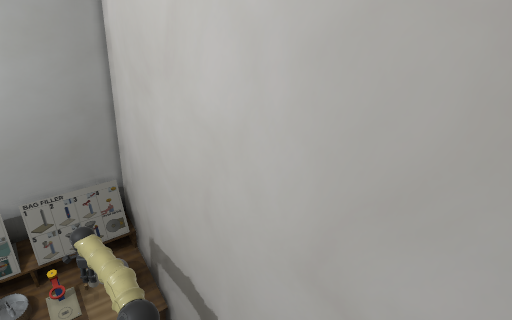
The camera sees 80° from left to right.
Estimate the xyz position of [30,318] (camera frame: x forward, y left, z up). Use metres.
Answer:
(1.400, 1.029, -0.723)

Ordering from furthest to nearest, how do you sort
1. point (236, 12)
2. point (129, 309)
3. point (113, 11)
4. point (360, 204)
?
1. point (113, 11)
2. point (129, 309)
3. point (236, 12)
4. point (360, 204)

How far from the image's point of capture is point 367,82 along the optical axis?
1.242 ft

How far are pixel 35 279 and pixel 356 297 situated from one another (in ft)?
5.298

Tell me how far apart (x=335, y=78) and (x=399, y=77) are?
89 mm

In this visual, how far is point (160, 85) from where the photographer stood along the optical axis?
91.8cm

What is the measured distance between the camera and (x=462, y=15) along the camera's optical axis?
0.935ft

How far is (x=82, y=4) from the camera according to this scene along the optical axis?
1.149 m

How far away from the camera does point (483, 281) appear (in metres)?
0.329

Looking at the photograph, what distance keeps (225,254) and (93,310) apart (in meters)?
1.034

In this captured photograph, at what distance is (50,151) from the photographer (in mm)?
1382

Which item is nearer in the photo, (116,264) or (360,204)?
(360,204)

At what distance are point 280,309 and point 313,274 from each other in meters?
0.184

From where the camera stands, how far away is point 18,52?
1.115 metres

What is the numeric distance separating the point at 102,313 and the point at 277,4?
1585 millimetres

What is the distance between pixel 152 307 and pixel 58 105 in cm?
94.5

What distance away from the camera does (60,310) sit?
1.438 metres

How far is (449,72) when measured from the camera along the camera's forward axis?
30.5 cm

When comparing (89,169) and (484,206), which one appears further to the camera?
(89,169)

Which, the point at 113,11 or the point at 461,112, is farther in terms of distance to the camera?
the point at 113,11

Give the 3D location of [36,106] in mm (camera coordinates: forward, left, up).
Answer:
(1247, 892, 218)

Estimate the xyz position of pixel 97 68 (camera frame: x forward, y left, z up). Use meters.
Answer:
(1.305, 0.674, 0.389)

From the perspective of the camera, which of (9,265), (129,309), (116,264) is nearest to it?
(129,309)
